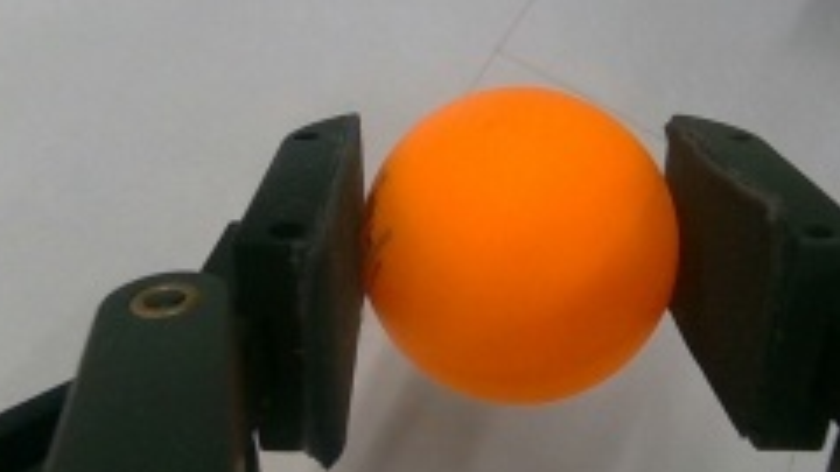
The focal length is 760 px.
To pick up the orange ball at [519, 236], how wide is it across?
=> Around 3.3 cm across.
